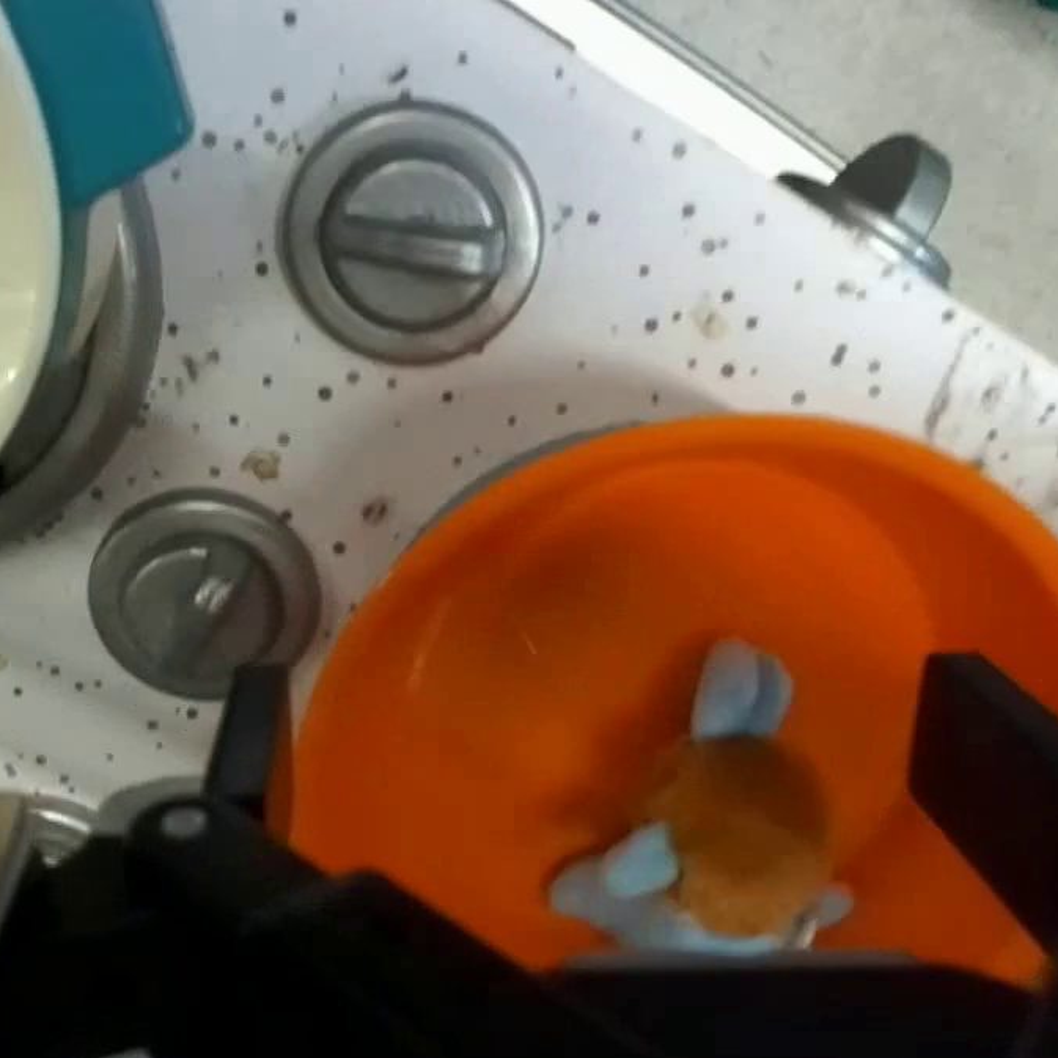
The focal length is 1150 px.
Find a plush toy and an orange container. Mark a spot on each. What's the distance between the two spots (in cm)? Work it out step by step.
Plush toy: pixel (709, 885), depth ≈ 23.1 cm
Orange container: pixel (786, 532), depth ≈ 23.5 cm
Difference in the image plane ≈ 7.3 cm
Depth difference = 23.5 - 23.1 = 0.4 cm
Straight-line distance = √(difference in the image plane² + depth difference²) = √(7.3² + 0.4²) = 7.3 cm
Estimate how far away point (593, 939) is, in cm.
26.3
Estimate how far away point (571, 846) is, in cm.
26.4
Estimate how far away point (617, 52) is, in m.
0.239
